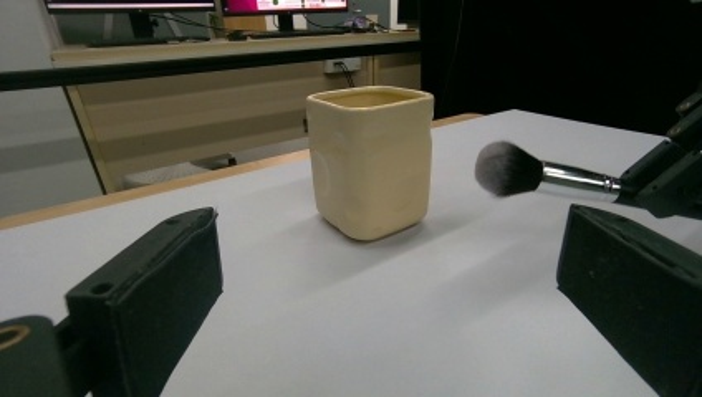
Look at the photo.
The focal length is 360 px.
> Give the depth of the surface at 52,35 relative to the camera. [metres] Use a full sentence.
The z-distance from the camera to the surface at 52,35 is 1.226 metres.
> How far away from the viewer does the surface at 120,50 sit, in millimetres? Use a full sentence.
In camera coordinates, the surface at 120,50 has a depth of 1147 millimetres.
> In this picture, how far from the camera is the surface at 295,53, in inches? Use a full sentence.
From the viewpoint of this photo, the surface at 295,53 is 45.8 inches away.
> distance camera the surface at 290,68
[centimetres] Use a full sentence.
The camera sees the surface at 290,68 at a depth of 147.6 centimetres.
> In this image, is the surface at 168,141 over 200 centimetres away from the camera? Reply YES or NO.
NO
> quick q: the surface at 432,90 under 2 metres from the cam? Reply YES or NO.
YES
